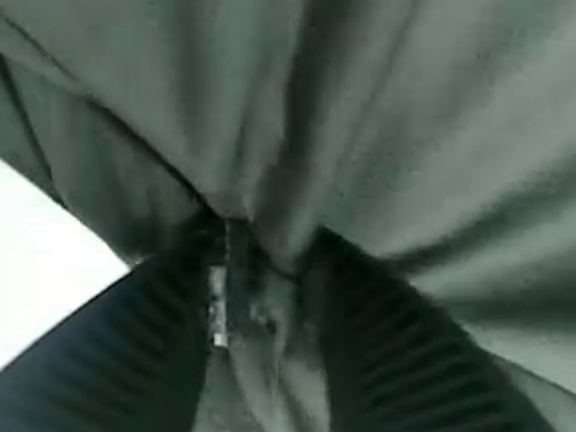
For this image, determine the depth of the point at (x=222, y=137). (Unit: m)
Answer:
0.121 m
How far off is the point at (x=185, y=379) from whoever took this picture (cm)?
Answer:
10.9 cm
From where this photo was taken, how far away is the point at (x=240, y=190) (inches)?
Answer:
5.0 in
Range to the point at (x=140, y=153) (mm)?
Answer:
124 mm
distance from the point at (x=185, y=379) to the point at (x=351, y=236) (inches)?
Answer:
1.5 in
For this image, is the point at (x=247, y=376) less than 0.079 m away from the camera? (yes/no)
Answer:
no
